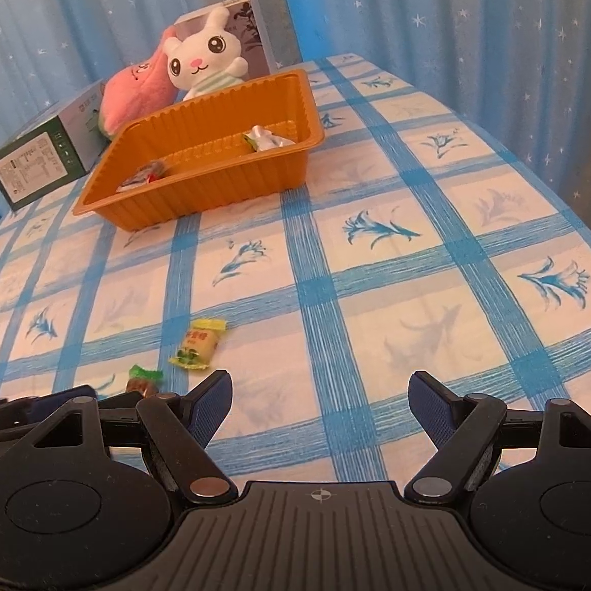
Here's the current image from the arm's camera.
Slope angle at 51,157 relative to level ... 87 degrees
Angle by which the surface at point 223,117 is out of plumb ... 10 degrees
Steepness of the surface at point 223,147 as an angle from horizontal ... 5 degrees
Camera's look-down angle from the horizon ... 48 degrees
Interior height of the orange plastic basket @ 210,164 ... 6.4 centimeters
